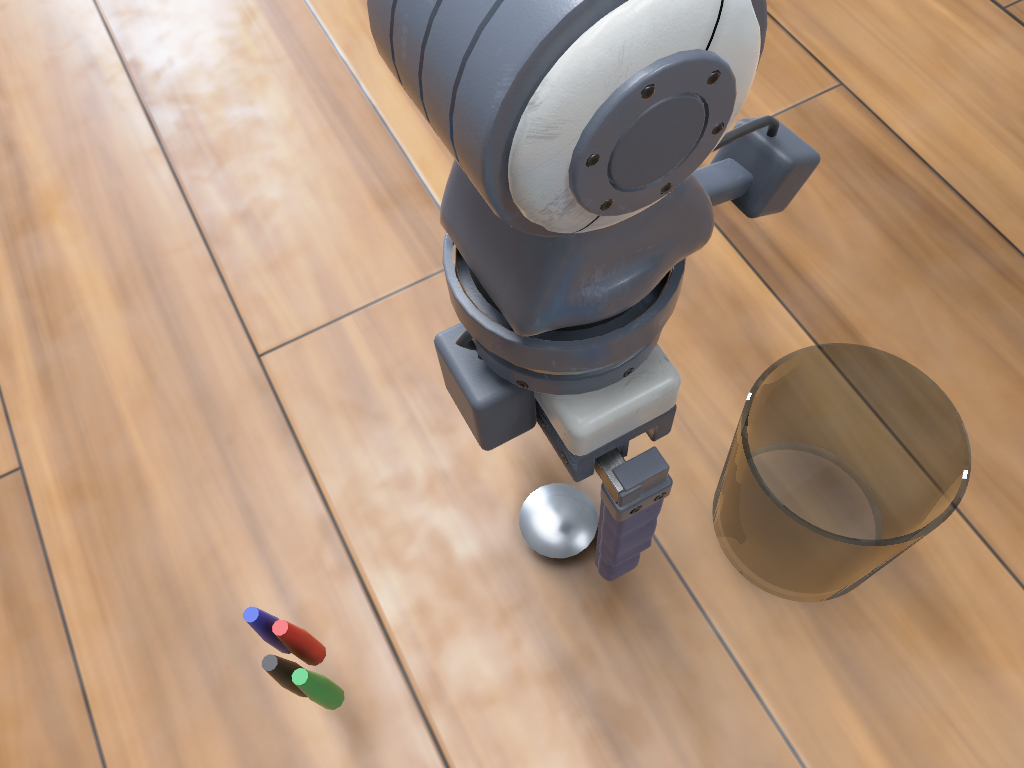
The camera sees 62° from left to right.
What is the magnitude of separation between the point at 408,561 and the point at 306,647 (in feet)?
0.338

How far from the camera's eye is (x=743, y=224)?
525 mm

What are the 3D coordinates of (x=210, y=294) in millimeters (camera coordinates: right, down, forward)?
(-183, -54, 522)

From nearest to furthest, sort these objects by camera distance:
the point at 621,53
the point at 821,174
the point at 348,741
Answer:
the point at 621,53, the point at 348,741, the point at 821,174

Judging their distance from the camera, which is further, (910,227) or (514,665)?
(910,227)

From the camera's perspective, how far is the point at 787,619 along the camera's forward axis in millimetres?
413

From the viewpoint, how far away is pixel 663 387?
0.855ft

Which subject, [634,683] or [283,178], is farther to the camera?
[283,178]

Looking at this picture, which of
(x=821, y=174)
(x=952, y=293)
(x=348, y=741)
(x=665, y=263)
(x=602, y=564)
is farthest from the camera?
(x=821, y=174)

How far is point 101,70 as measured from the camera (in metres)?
0.622

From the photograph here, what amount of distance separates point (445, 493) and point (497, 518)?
0.102ft

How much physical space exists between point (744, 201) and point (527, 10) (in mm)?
148

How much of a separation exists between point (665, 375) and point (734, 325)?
24.6 cm

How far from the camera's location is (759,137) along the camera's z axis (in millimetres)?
267

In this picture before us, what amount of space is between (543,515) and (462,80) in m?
0.301

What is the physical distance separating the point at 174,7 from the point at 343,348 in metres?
0.344

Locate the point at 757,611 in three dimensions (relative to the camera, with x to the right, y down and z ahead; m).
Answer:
(0.119, 0.110, 0.415)

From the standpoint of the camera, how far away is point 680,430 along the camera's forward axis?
1.518ft

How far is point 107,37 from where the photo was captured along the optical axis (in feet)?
2.095

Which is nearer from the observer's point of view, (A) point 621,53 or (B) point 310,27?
(A) point 621,53

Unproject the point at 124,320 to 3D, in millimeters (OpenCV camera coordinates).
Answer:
(-233, -38, 517)

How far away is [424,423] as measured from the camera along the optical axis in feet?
1.552

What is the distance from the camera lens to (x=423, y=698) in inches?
15.93
